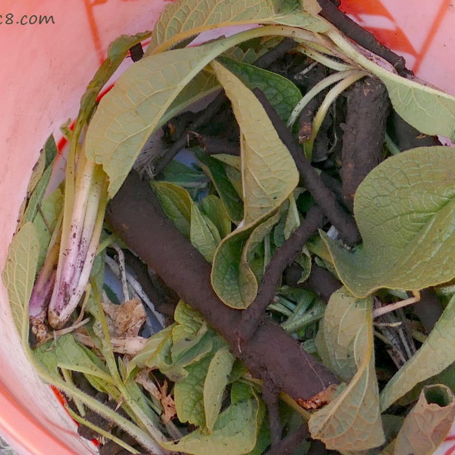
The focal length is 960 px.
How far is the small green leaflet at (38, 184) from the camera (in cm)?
44.1
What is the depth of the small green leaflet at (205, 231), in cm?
44.2
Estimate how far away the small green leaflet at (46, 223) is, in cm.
44.5
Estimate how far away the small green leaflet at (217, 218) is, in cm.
46.2
